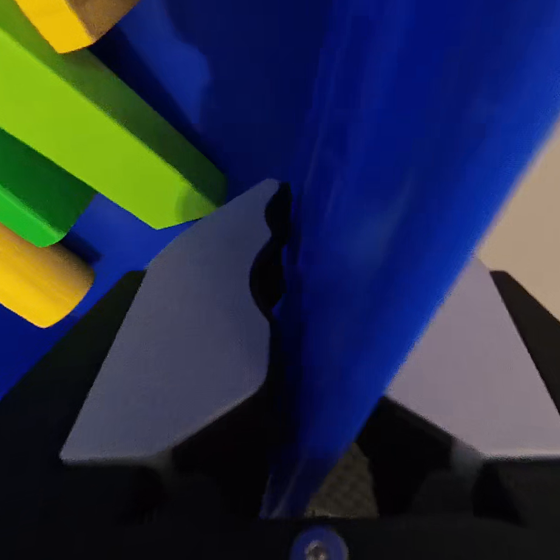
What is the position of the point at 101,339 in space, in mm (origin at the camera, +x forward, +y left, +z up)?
(86, 28, -9)

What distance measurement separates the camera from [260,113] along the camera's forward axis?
145 millimetres

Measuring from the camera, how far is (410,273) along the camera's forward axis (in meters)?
0.05

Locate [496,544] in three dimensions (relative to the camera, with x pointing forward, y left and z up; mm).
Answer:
(53, -23, -27)

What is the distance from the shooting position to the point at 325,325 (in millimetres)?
75

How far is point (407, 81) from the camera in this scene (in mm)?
48

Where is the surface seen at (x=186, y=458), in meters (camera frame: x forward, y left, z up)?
(0.070, 0.012, -0.023)

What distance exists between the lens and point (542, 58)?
34 millimetres

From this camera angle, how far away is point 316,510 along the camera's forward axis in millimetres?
360

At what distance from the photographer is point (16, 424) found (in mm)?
75

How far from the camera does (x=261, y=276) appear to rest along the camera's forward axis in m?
0.10

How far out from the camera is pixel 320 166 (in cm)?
9.4
